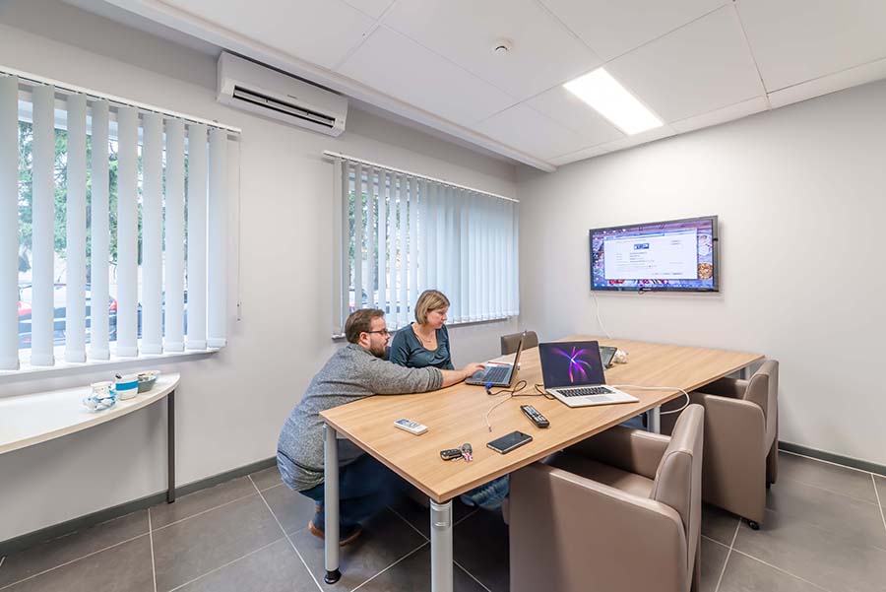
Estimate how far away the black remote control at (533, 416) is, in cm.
149.4
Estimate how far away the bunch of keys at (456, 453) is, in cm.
118.0
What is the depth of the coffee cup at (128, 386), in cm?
180.9
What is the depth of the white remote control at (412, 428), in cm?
140.4
